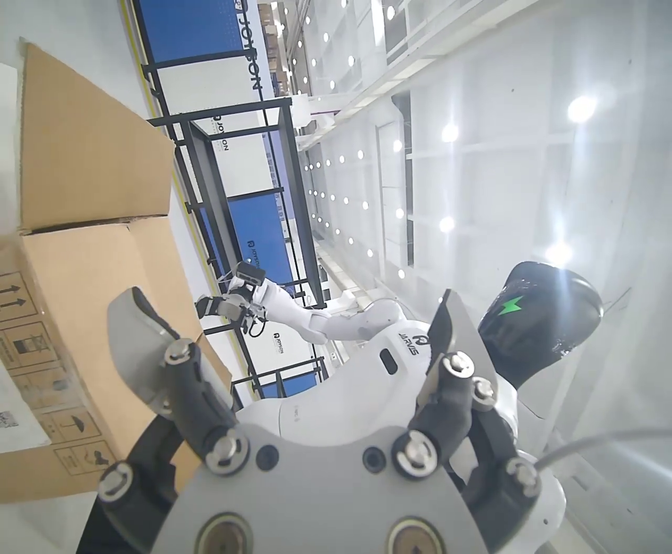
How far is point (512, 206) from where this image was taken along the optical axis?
3.320 metres

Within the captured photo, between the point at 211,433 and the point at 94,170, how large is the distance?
0.853ft

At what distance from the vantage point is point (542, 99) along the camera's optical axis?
2754 millimetres

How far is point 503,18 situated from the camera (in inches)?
111.43

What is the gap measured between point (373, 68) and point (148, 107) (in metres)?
3.584

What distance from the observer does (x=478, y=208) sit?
3.759 meters

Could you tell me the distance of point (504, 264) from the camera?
3579 mm

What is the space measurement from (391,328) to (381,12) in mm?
5278

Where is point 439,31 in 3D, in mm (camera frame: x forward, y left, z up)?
(3100, -1581, 3340)

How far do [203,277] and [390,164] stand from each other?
156.97 inches

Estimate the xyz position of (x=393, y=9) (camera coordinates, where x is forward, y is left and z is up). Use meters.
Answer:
(3.459, -1.083, 4.074)

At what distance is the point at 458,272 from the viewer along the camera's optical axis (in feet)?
14.121

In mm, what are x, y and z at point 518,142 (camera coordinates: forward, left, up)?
(3086, -2557, 1801)

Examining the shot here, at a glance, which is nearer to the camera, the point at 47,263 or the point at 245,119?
the point at 47,263

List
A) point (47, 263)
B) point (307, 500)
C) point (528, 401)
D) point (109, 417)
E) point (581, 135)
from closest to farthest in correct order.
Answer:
point (307, 500), point (47, 263), point (109, 417), point (581, 135), point (528, 401)

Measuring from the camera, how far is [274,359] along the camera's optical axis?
12.378 feet

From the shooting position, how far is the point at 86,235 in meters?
0.215

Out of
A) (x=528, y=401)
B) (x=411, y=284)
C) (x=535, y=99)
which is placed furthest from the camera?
(x=411, y=284)

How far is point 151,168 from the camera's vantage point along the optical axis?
1.010ft

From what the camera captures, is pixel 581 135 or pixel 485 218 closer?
pixel 581 135

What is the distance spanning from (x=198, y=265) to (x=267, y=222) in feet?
3.278

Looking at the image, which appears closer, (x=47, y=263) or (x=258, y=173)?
(x=47, y=263)

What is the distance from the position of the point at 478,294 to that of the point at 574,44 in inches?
129.44
